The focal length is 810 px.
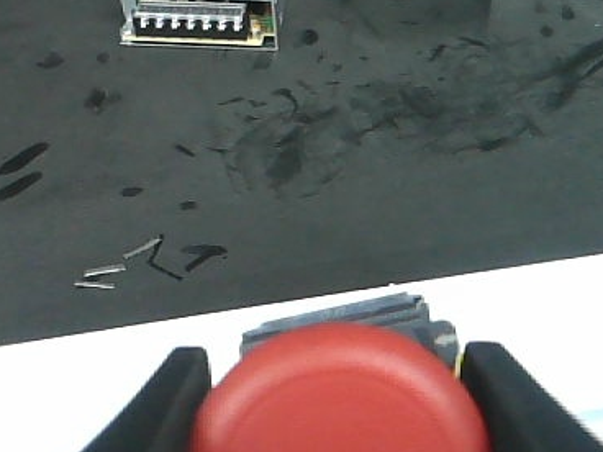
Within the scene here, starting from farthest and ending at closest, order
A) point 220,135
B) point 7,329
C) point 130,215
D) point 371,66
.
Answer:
point 371,66 → point 220,135 → point 130,215 → point 7,329

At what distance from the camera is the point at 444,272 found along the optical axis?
0.38m

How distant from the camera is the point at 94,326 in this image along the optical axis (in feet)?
1.20

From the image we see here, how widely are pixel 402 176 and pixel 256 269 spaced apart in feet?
0.31

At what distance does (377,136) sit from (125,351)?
18.1cm

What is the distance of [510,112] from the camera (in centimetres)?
44.5

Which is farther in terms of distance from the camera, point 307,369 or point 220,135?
point 220,135

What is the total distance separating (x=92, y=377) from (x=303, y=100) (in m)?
0.20

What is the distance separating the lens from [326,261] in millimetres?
384

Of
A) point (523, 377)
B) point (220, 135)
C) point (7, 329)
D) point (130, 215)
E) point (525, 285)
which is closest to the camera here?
point (523, 377)

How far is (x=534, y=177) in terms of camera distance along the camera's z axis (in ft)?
1.35

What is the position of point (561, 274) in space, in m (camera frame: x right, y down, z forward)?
(0.112, 0.021, 0.347)

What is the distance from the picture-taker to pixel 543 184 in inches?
16.12

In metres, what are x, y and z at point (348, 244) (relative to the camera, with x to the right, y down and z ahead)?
(0.023, 0.009, 0.389)

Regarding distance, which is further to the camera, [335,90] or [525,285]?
[335,90]

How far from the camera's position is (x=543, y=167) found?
416mm

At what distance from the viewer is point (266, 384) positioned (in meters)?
0.11

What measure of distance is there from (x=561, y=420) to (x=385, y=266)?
0.28 metres

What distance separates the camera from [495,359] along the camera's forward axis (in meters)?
0.11

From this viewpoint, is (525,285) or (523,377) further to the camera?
(525,285)

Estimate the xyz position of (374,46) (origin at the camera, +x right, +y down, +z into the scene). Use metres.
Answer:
(0.044, -0.109, 0.488)

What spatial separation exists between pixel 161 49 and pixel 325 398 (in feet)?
1.37

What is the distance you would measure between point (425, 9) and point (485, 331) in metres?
0.26
